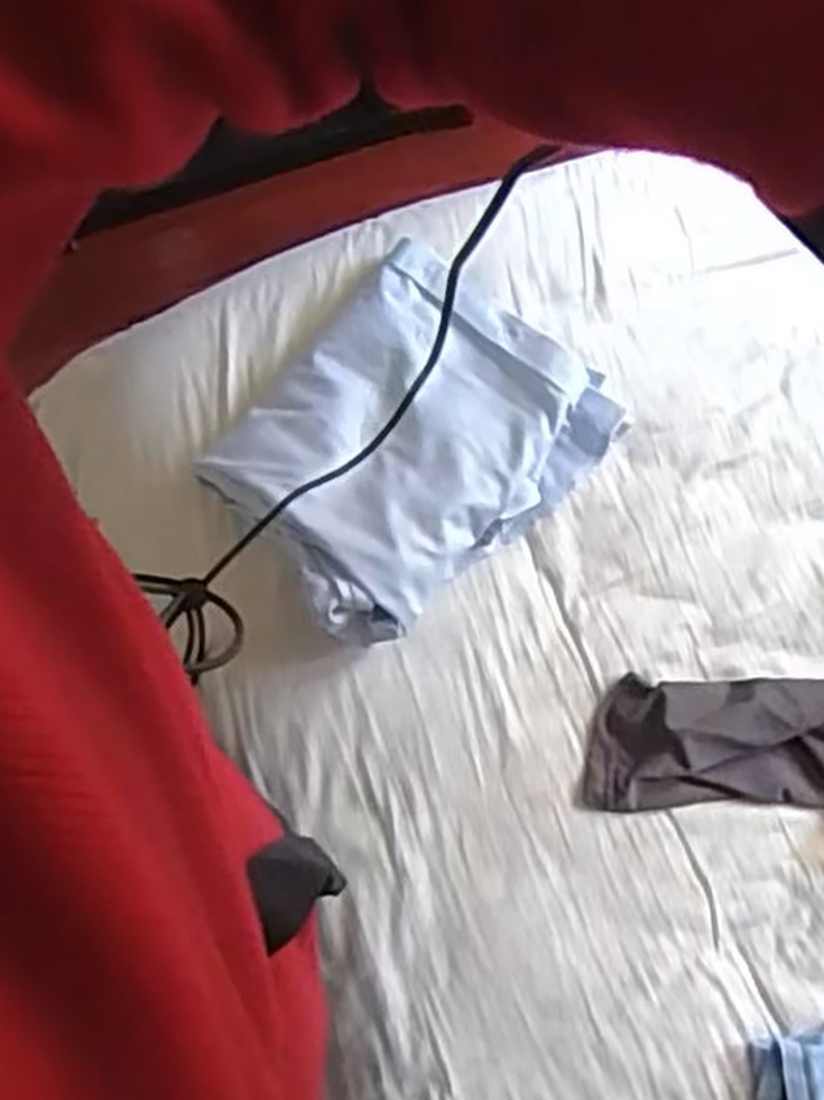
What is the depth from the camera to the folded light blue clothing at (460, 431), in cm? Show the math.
Opposite edges: (320, 625), (584, 362)
Actual size across the line of sight ≈ 28.7 cm
Size in pixels = √((584 - 320)² + (625 - 362)²) = 373 px
Focal length ≈ 1110 px
Distance = focal length · actual size / size in pixels = 1110 · 28.7 / 373 = 85.4 cm
